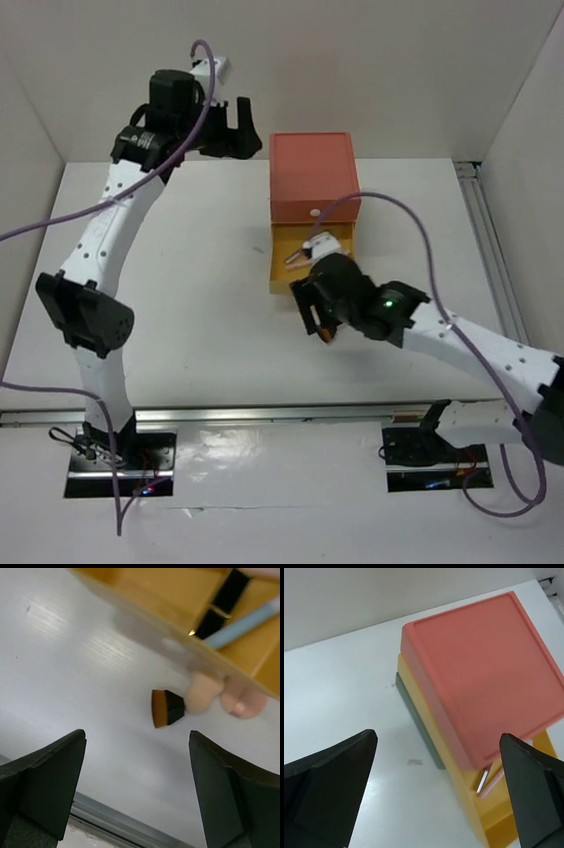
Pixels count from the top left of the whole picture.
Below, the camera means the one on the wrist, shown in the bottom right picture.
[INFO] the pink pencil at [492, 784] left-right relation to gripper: right
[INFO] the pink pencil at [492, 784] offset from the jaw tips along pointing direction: 7.5 cm
